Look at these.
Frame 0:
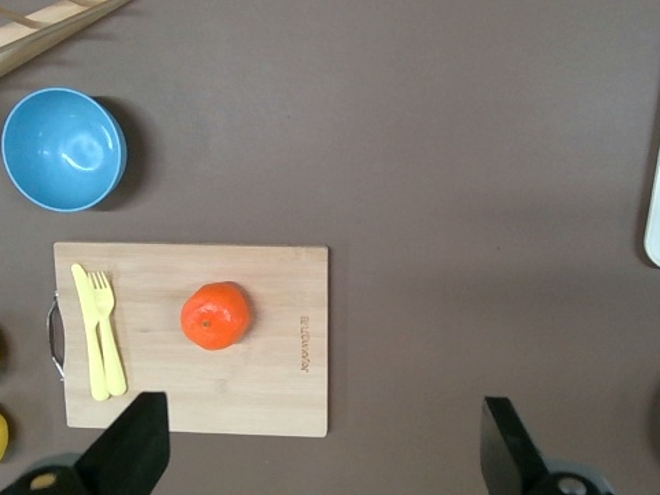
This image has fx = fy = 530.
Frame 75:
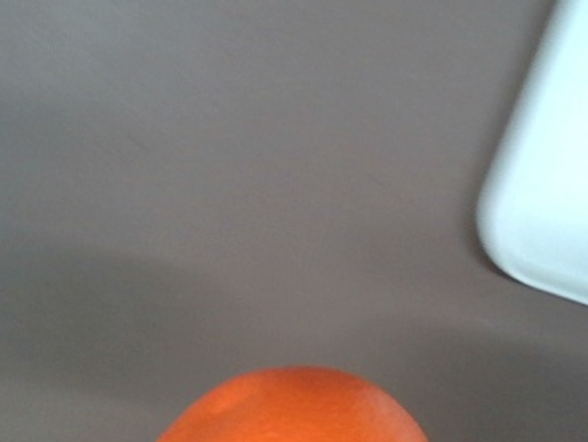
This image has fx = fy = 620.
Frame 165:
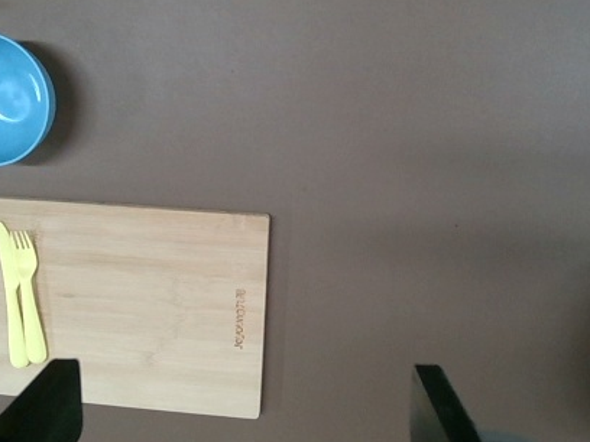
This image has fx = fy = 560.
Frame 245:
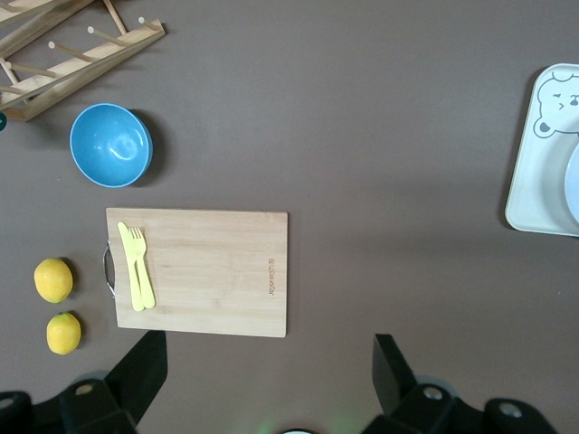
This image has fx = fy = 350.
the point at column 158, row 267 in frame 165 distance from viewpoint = 0.621 metres.
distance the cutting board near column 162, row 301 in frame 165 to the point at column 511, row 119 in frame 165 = 0.424 metres.
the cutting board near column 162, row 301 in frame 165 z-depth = 0.630 metres.
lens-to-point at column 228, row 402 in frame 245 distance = 0.712 metres.
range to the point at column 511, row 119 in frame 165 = 0.581 metres.
